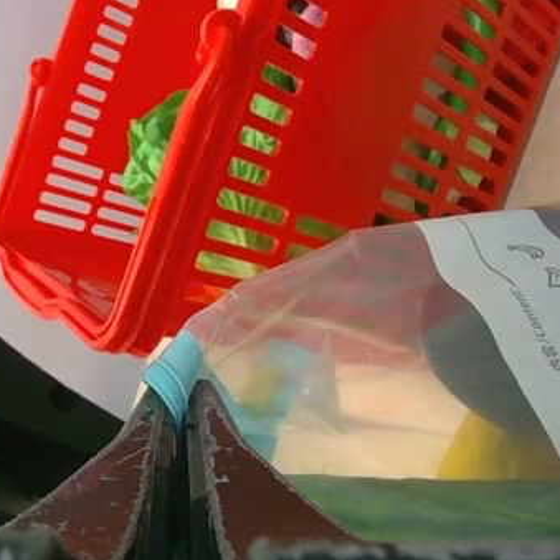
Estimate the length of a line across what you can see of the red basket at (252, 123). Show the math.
Actual span ≈ 37.6 cm
Opposite edges: (20, 123), (532, 123)
Span in the image = 532 − 20 = 512 px
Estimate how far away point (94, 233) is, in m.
0.60
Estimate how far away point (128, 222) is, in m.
0.62
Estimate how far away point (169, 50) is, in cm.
60.3
